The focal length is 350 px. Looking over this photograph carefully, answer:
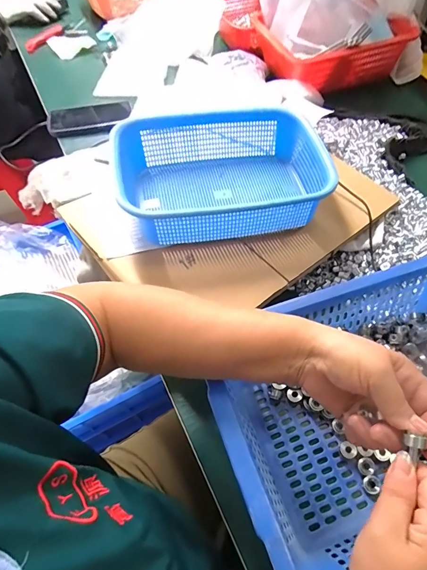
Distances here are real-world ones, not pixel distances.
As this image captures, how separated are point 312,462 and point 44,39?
1.149 metres

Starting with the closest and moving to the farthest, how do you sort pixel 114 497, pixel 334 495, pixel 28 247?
pixel 114 497, pixel 334 495, pixel 28 247

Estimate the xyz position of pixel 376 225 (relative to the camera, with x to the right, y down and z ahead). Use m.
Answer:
(0.254, -0.087, 0.535)

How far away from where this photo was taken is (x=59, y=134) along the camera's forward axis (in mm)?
814

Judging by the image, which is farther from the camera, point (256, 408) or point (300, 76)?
point (300, 76)

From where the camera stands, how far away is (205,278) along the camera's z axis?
1.566 feet

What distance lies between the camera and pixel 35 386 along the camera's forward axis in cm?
24.7

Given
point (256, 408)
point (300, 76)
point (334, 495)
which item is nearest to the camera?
point (334, 495)

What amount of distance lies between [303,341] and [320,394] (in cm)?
5.2

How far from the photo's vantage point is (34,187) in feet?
2.184

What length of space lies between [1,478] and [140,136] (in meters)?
0.492

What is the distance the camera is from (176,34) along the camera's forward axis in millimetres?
1022

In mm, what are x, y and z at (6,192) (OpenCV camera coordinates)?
(-885, -378, 1731)

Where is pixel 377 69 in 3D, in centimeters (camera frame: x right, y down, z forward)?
(36.4, -46.2, 81.0)

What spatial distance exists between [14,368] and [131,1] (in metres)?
1.106

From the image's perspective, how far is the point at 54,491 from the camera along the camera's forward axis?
21.7 cm

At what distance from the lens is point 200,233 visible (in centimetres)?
49.2

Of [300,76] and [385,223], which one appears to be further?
[300,76]

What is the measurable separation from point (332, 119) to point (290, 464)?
2.209ft

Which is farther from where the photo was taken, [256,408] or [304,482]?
[256,408]

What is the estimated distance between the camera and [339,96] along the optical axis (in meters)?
0.859

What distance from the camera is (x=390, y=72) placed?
83.0cm

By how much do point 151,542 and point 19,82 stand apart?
1.429m
